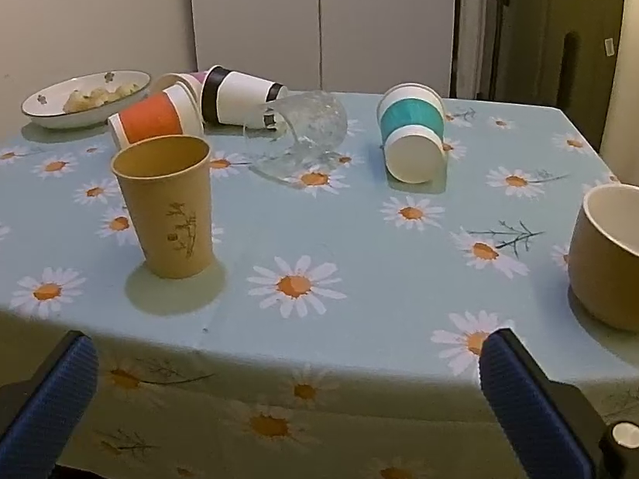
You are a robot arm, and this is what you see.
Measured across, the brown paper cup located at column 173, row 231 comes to 2.3 inches.
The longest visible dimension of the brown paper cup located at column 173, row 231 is 4.1 inches.
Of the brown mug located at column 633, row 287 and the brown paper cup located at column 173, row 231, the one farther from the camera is the brown paper cup.
